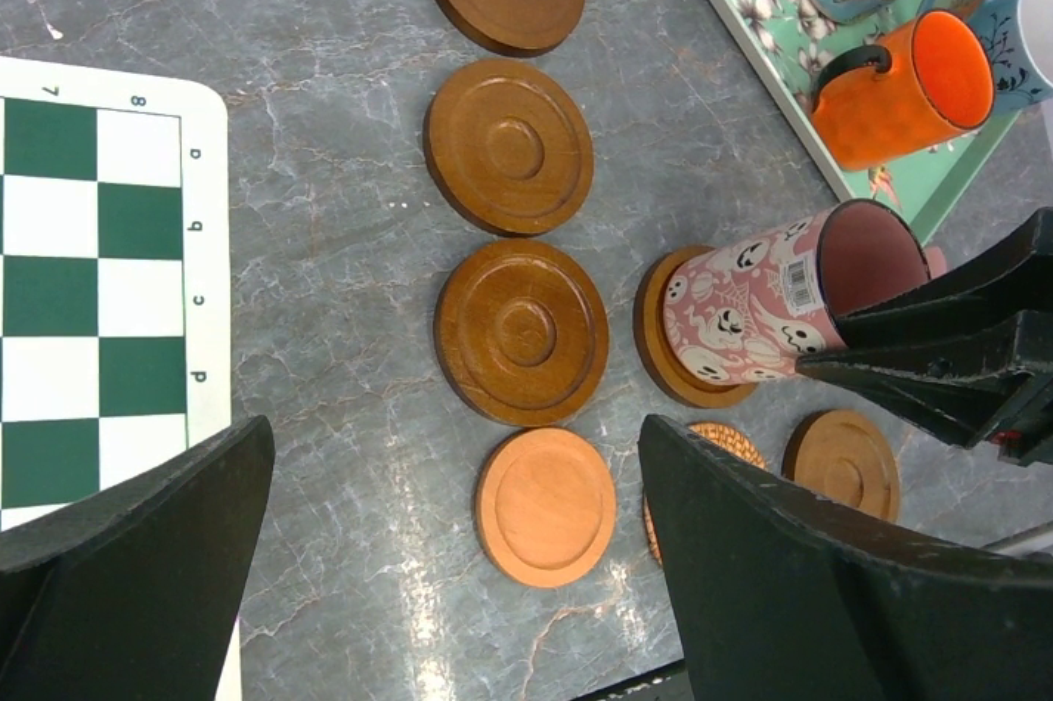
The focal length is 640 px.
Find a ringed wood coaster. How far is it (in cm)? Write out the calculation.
Pixel: (507, 142)
Edge pixels: (444, 84), (573, 213)
Size in pixels = √((573 − 444)² + (213 − 84)²) = 182 px
Real size ≈ 10.7 cm
Depth = focal length × real size / size in pixels = 640 × 10.7 / 182 = 37.6 cm
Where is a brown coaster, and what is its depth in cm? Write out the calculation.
Pixel: (520, 313)
Edge pixels: (521, 239), (521, 425)
Size in pixels = 425 − 239 = 186 px
Real size ≈ 10.7 cm
Depth = focal length × real size / size in pixels = 640 × 10.7 / 186 = 36.8 cm
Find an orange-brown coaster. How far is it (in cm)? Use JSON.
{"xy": [516, 25], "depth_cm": 39.3}
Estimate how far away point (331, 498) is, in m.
0.325
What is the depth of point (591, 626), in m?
0.373
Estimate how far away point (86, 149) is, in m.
0.299
